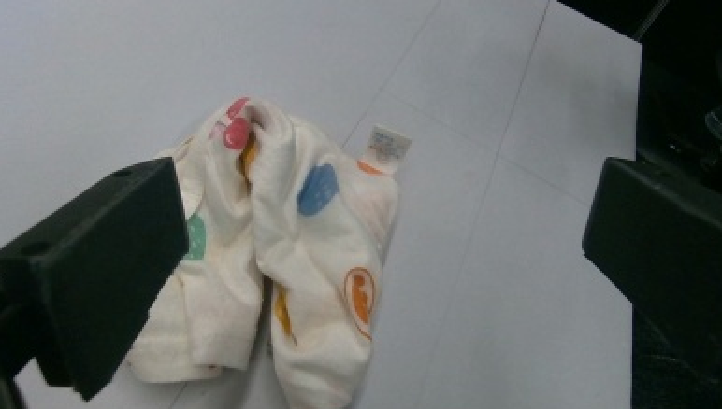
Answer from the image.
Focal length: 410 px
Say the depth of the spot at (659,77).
~86.9 centimeters.
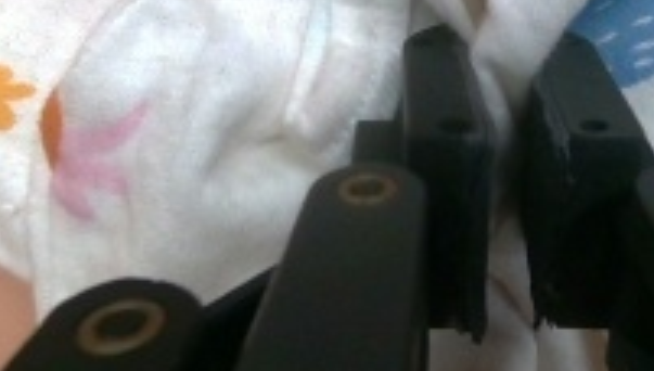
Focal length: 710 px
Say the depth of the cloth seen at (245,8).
~10.8 centimeters.
